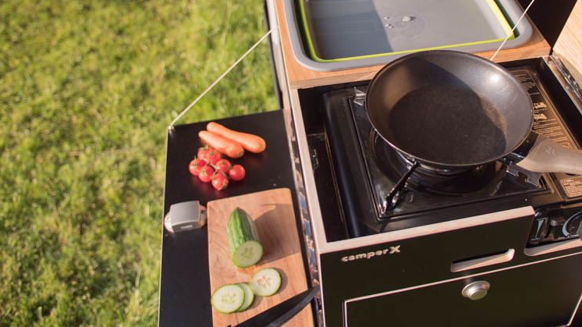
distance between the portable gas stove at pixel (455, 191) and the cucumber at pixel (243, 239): 339 mm.
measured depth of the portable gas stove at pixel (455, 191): 938 mm.
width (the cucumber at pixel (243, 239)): 41 mm.
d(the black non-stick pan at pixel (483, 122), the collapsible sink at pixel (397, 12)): 269 mm.
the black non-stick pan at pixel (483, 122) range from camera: 976 mm.
